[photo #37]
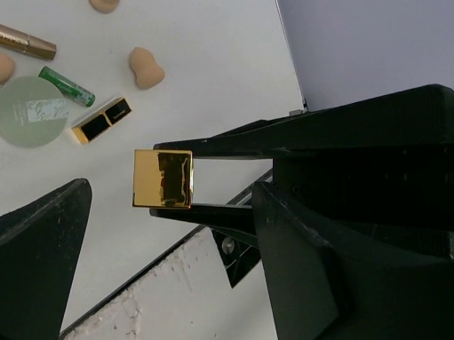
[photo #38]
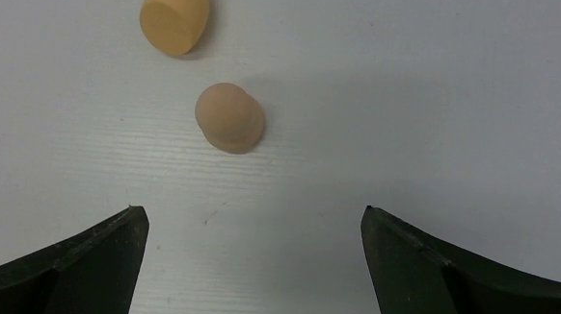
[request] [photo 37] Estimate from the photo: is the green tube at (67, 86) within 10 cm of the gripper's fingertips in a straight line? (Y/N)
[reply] N.
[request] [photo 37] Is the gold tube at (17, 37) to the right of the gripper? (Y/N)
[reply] N.
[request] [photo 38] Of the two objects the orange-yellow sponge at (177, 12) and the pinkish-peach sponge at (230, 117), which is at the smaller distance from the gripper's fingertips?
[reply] pinkish-peach sponge
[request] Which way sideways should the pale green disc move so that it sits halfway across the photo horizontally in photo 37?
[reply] right
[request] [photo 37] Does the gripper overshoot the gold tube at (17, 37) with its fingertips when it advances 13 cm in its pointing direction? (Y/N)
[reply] N.
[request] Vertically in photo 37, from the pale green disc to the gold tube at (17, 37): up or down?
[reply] up
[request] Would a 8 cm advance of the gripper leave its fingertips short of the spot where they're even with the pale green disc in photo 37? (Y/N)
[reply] Y.
